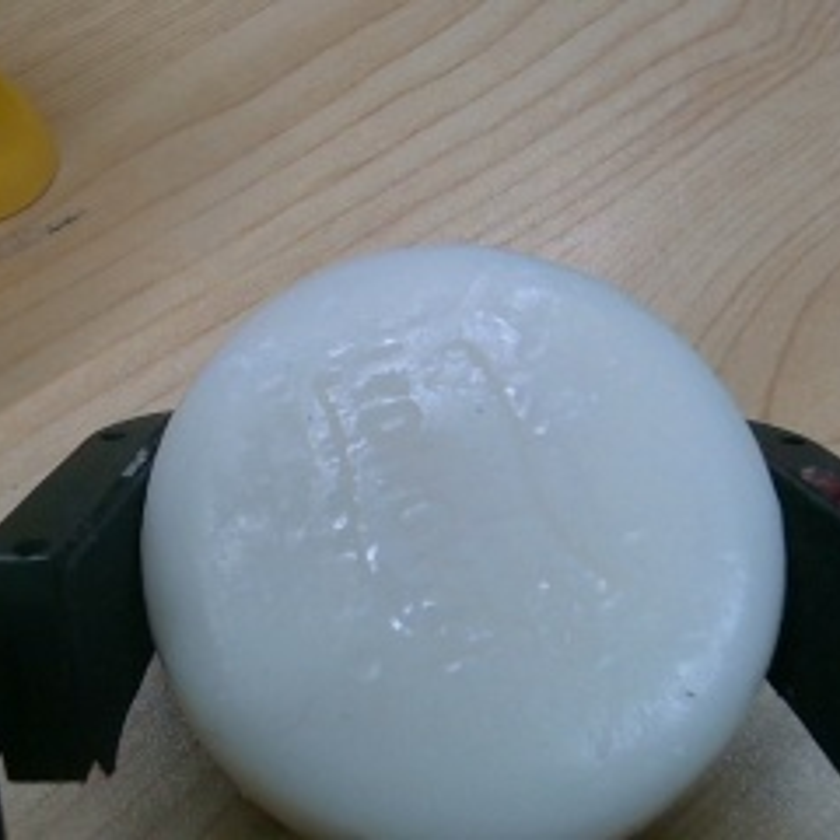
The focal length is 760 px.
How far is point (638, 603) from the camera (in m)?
0.06
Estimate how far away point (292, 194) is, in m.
0.14
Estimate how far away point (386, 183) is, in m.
0.14
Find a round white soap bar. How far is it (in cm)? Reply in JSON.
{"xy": [463, 544], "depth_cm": 6.4}
